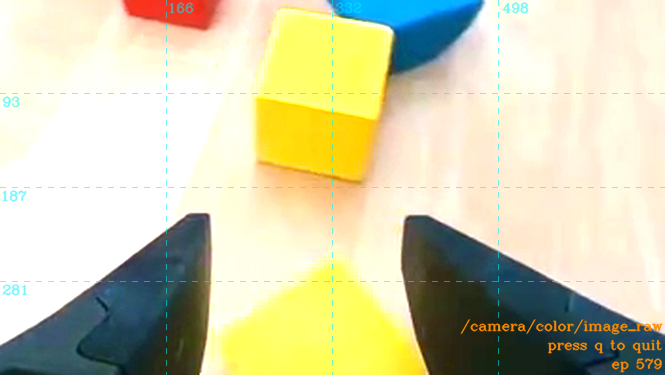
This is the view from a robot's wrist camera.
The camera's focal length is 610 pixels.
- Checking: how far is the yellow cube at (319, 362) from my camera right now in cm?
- 11.4 cm
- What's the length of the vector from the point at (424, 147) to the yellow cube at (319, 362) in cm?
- 8.0 cm
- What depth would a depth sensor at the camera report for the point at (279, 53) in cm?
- 15.0 cm
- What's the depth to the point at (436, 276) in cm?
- 9.4 cm
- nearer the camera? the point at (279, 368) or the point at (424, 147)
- The point at (279, 368)
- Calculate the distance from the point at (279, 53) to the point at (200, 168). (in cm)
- 4.0 cm
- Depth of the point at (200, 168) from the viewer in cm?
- 16.5 cm
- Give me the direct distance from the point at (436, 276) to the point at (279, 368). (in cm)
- 3.7 cm
